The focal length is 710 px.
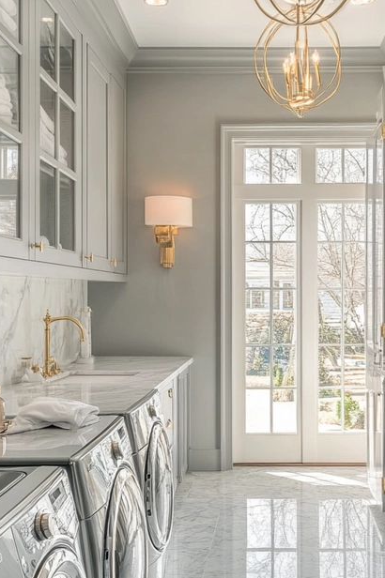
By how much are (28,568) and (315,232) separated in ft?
14.3

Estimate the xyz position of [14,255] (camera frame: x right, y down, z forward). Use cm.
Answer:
(-58, -11, 239)

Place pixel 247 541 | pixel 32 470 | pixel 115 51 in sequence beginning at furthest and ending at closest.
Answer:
pixel 115 51
pixel 247 541
pixel 32 470

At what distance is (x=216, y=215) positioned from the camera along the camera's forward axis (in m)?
4.98

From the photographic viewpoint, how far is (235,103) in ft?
16.5

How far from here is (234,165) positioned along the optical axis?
530 cm

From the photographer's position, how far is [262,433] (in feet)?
17.1

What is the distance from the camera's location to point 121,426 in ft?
7.12

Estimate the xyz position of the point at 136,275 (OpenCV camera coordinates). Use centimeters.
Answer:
(-39, -9, 500)

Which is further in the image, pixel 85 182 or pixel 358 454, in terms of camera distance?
pixel 358 454

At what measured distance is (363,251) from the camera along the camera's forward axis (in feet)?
17.2

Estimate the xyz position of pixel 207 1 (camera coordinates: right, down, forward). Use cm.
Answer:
(9, -157, 406)

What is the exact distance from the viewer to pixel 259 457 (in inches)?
205

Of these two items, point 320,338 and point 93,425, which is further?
point 320,338

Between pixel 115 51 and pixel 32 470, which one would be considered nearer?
pixel 32 470

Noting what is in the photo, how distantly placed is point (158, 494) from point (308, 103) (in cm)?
151

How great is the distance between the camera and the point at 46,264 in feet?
9.31

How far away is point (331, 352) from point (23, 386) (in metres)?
2.74

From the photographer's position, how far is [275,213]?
5.31 metres

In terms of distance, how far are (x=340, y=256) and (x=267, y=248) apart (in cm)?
55

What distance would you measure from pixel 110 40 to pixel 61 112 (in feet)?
4.46

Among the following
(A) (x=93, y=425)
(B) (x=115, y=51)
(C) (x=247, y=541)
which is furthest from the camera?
(B) (x=115, y=51)

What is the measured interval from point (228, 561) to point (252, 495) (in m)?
1.15
